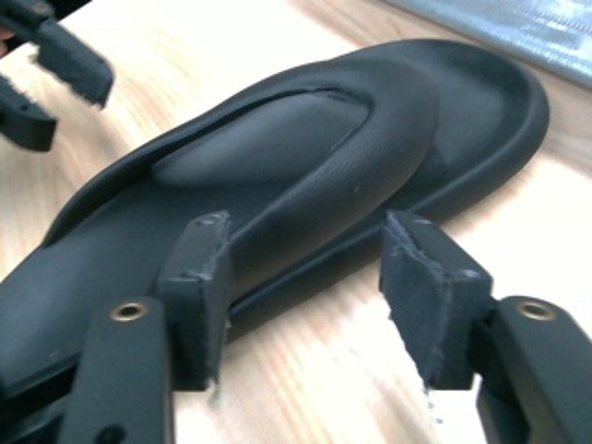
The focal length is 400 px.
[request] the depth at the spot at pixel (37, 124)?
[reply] The range from the camera to the spot at pixel (37, 124) is 16 cm.
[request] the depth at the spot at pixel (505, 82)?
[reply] The range from the camera to the spot at pixel (505, 82) is 18 cm.
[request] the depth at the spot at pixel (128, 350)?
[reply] The range from the camera to the spot at pixel (128, 350) is 6 cm.
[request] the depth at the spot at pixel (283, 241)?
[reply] The range from the camera to the spot at pixel (283, 241) is 11 cm.
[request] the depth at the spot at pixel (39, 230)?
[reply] The range from the camera to the spot at pixel (39, 230) is 23 cm.
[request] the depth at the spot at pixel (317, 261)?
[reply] The range from the camera to the spot at pixel (317, 261) is 15 cm.
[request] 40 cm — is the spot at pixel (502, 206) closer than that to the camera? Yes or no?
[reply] Yes.
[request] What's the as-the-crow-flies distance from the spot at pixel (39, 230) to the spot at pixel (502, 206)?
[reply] The distance of the spot at pixel (39, 230) from the spot at pixel (502, 206) is about 24 cm.
